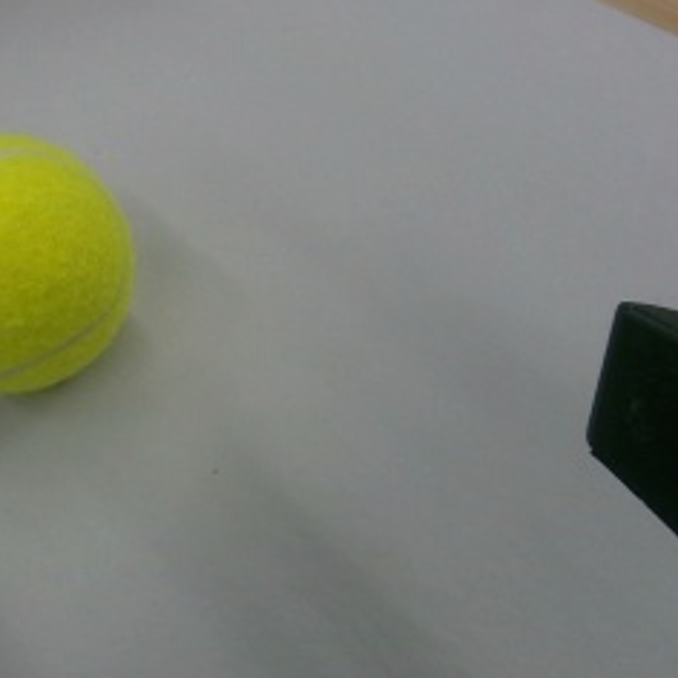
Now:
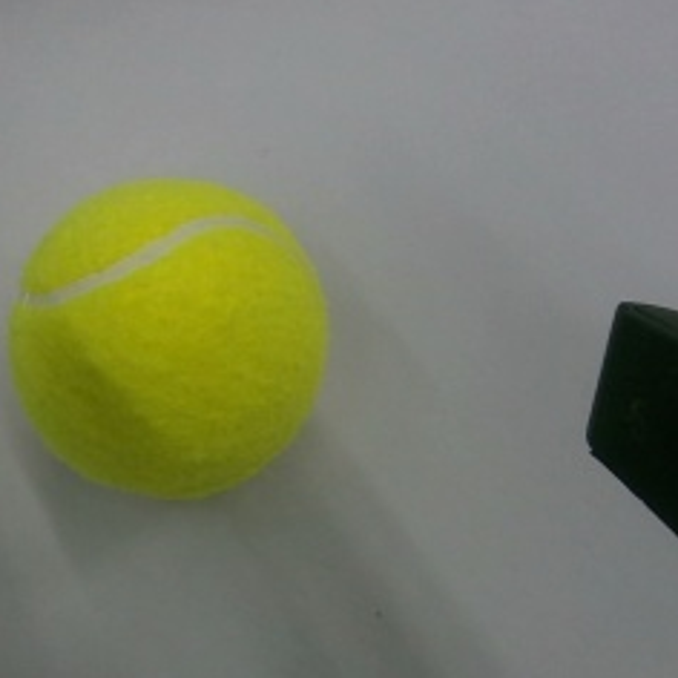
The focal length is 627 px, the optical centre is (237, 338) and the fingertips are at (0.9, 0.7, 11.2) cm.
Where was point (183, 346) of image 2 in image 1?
out of view
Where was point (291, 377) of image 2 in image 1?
[88, 259]
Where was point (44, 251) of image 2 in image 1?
out of view
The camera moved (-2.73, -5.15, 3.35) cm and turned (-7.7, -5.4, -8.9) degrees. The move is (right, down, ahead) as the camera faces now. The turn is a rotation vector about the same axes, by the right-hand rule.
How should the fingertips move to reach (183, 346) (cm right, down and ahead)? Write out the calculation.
Same point in image 1: out of view, so can't triangulate
Depth by eye ≈ 10.7 cm
Right of the camera = (x - centre x) * depth / focal length = (183 - 237) * 10.7 / 627 = -0.9 cm
Down from the camera = (y - centre y) * depth / focal length = (346 - 338) * 10.7 / 627 = 0.1 cm
Offset = (right, down, depth) - fingertips = (-0.9, 0.1, 10.7) - (0.9, 0.7, 11.2) = (-1.8, -0.6, -0.5) cm
If I closed now, would that point be between the fingertips? yes
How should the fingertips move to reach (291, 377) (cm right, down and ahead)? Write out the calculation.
Same point in image 1: (88, 259)
Lens distortion: small
Corrected for the turn = (88, 259) rotated by (7.7, 5.4, 8.9) degrees = (166, 156)
Parallax in y = 156 - 377 = -221 px
Pixels from centre = 156 - 338 = -182 px
Depth = (focal length * move down - pixels from centre * move ahead) / parallax = (627 * (-5.15) - (-182) * 3.35) / (-221) = (-3229.05 - (-609.7)) / (-221) = -2619.35 / (-221) = 11.9 cm
Right of the camera = (x - centre x) * depth / focal length = (291 - 237) * 11.9 / 627 = 1.0 cm
Down from the camera = (y - centre y) * depth / focal length = (377 - 338) * 11.9 / 627 = 0.7 cm
Offset = (right, down, depth) - fingertips = (1.0, 0.7, 11.9) - (0.9, 0.7, 11.2) = (0.1, 0.0, 0.7) cm
If I closed now, would that point be between the fingertips? maybe
